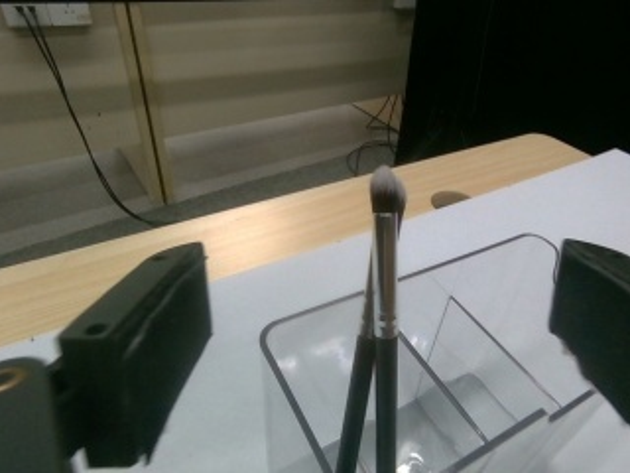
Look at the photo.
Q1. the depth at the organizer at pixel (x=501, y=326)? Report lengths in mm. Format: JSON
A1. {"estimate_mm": 198}

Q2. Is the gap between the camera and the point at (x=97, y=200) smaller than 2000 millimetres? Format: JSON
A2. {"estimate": true}

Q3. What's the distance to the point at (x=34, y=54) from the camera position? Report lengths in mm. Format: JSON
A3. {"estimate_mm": 1047}

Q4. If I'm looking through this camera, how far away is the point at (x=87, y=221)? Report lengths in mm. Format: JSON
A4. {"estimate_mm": 1407}

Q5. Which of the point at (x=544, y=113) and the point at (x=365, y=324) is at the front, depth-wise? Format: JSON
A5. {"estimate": "point at (x=365, y=324)"}

